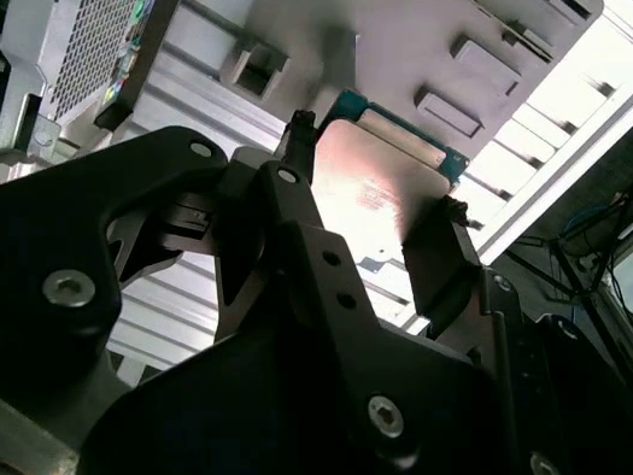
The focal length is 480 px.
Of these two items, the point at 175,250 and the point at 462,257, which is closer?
the point at 175,250

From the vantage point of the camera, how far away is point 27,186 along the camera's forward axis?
0.077 m

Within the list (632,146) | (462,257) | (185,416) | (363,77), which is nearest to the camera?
(185,416)

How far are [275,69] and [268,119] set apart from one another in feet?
0.242

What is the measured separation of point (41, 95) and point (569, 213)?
1.491 metres

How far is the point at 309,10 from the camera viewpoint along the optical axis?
0.344m

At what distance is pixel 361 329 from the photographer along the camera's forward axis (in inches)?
2.95

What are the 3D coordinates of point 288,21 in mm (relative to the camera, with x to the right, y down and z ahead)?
(-21, -161, 350)

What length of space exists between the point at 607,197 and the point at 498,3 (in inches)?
50.42

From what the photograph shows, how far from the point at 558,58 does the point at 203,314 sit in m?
0.431

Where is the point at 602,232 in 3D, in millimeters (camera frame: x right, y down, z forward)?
(824, -15, 1342)

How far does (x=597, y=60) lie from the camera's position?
358 mm

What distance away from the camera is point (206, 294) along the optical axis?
530mm

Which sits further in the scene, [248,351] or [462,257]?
[462,257]

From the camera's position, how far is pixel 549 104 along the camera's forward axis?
14.98 inches

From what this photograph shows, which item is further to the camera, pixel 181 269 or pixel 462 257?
pixel 181 269

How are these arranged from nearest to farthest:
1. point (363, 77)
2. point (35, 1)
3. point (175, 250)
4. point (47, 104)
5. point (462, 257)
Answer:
point (175, 250) < point (462, 257) < point (35, 1) < point (47, 104) < point (363, 77)

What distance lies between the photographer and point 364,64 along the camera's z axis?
0.365 m

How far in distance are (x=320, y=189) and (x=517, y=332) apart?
71 millimetres

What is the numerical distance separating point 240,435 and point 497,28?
36.3 centimetres

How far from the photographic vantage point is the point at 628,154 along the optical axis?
129.4 cm

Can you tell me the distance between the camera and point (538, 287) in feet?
5.235

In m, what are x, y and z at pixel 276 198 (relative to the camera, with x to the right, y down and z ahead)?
(-0.008, -0.008, 0.099)
